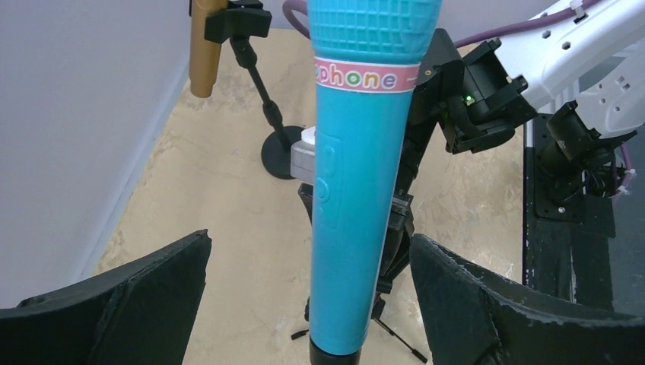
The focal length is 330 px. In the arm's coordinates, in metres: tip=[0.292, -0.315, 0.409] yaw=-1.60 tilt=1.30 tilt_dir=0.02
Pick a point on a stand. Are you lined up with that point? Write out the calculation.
Stand: at (240, 23)
Spot straight below the gripper: (360, 313)
Offset right in the image ≈ -0.098 m
Offset up in the image ≈ 0.264 m
Image right, in the arm's axes = (cos(yaw), sin(yaw)) = (cos(-1.60), sin(-1.60)) = (-0.029, -1.000)
Image up, in the arm's axes = (-sin(yaw), cos(yaw)) = (1.000, -0.029)
Move = offset right × image right + offset up × image up = -0.098 × (-0.029, -1.000) + 0.264 × (1.000, -0.029) = (0.267, 0.090) m
Goal = tip + move = (0.292, -0.315) + (0.267, 0.090) = (0.559, -0.225) m
Length of the move = √(0.267² + 0.090²) = 0.282 m
Lined up (within 0.02 m)? 0.282 ≥ 0.02, so no
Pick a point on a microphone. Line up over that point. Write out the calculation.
Microphone: at (204, 49)
Spot straight below the gripper: (360, 313)
Offset right in the image ≈ -0.135 m
Offset up in the image ≈ 0.235 m
Image right, in the arm's axes = (cos(yaw), sin(yaw)) = (cos(-1.60), sin(-1.60)) = (-0.029, -1.000)
Image up, in the arm's axes = (-sin(yaw), cos(yaw)) = (1.000, -0.029)
Move = offset right × image right + offset up × image up = -0.135 × (-0.029, -1.000) + 0.235 × (1.000, -0.029) = (0.239, 0.128) m
Goal = tip + move = (0.292, -0.315) + (0.239, 0.128) = (0.531, -0.187) m
Length of the move = √(0.239² + 0.128²) = 0.271 m
Lined up to begin with (within 0.02 m)? 0.271 ≥ 0.02, so no
